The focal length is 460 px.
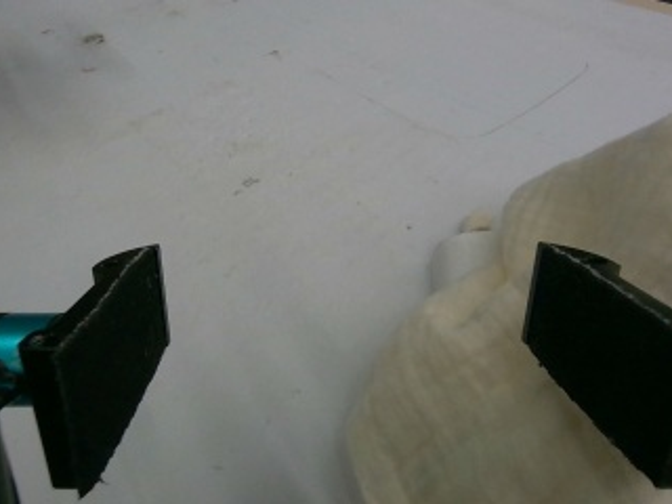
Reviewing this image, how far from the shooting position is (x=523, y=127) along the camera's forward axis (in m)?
0.26

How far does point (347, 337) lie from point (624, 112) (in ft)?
0.70

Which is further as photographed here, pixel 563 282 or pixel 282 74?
pixel 282 74

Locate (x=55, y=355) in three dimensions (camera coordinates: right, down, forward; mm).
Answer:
(-38, 14, 59)

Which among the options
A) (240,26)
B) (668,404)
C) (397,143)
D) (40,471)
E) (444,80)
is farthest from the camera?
(240,26)

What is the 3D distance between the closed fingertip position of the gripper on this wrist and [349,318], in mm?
65

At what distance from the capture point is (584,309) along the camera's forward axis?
0.09 m

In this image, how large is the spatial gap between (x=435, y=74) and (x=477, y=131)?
6.7 cm

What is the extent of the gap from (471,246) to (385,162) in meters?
0.07

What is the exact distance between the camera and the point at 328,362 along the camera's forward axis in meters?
0.16

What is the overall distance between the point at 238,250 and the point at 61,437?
0.459 ft

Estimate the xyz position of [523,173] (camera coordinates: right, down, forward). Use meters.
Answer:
(0.092, -0.039, 0.232)

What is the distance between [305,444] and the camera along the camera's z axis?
0.471 feet

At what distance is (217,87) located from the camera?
0.30 meters

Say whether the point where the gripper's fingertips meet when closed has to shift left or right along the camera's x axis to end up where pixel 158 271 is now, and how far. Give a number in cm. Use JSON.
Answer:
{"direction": "left", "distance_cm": 3.9}

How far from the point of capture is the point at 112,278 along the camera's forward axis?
8.1 cm

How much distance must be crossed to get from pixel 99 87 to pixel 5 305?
0.18 meters

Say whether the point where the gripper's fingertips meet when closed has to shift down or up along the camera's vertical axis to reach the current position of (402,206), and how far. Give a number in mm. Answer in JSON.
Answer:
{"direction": "up", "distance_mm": 27}

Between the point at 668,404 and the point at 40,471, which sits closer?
the point at 668,404

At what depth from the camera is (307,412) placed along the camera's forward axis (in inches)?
5.91

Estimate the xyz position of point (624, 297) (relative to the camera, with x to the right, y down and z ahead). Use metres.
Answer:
(0.046, 0.007, 0.077)

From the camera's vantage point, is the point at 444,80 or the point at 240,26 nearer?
the point at 444,80

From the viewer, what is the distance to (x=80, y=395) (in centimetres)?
6.4

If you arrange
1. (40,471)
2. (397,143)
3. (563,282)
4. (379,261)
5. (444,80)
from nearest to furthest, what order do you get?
(563,282) → (40,471) → (379,261) → (397,143) → (444,80)

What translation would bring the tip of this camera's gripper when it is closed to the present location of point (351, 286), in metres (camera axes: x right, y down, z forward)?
(0.007, 0.007, 0.072)

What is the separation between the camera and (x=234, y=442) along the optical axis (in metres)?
0.14

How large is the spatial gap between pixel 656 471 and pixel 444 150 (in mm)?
195
